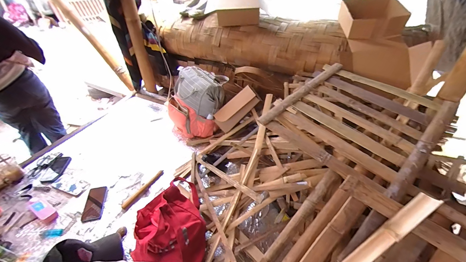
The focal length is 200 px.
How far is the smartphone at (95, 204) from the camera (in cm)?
88.5
